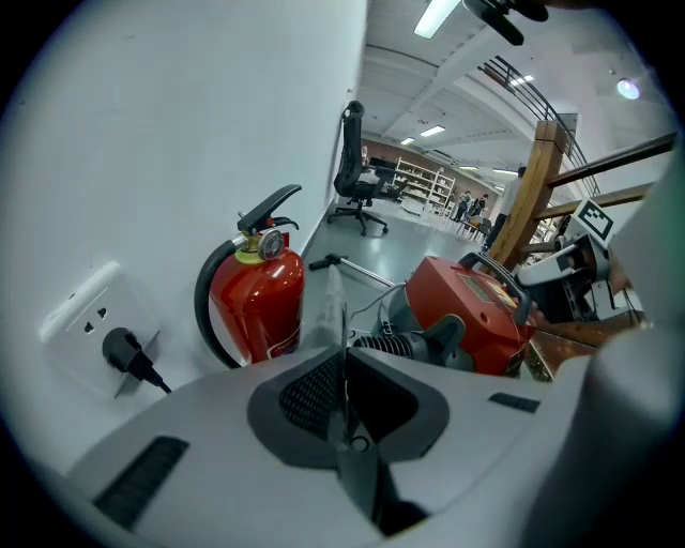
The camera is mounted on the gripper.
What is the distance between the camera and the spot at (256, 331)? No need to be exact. Its depth is about 18 cm.
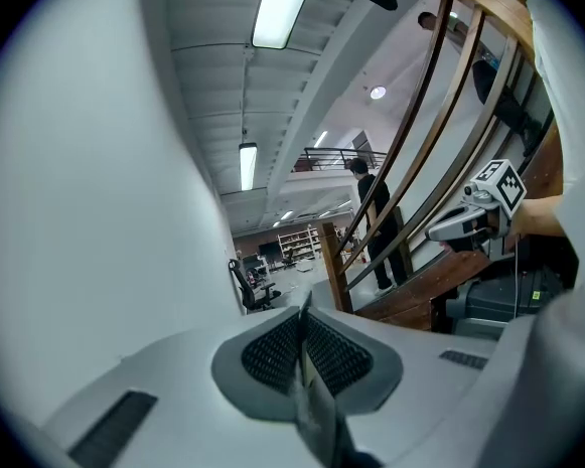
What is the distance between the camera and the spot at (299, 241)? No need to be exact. Its depth is about 601 cm.
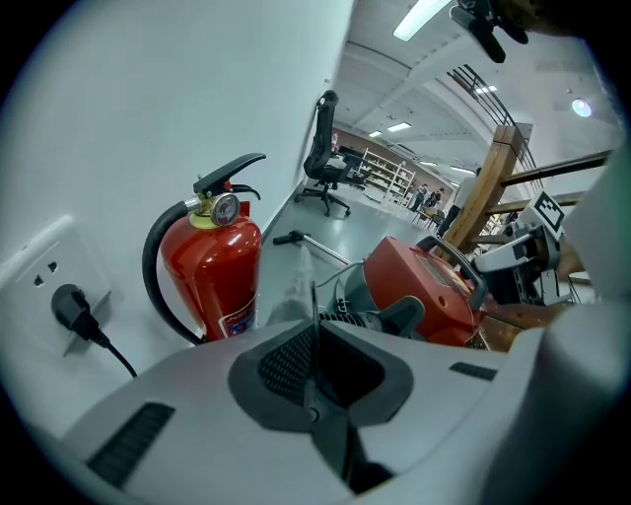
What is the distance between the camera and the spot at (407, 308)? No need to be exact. Its depth is about 12 cm.
